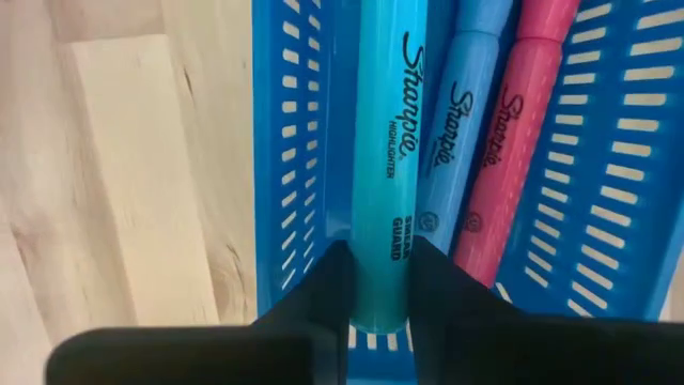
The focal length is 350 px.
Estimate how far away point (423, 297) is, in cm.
7.3
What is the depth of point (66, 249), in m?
0.164
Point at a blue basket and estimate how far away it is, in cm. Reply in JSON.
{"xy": [594, 247], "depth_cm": 11.3}
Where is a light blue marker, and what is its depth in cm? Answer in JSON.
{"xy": [464, 87], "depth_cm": 11.9}
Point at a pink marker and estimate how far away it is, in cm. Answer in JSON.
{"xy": [547, 16], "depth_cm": 11.4}
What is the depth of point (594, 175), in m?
0.113
